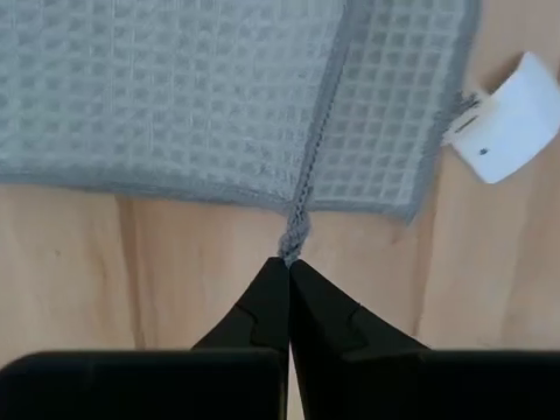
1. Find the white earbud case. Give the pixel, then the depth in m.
This image doesn't seem to have a white earbud case in it.
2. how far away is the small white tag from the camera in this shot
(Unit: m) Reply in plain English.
In this image, the depth of the small white tag is roughly 0.164 m.
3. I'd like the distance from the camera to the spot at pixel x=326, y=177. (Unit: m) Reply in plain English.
The spot at pixel x=326, y=177 has a depth from the camera of 0.153 m.
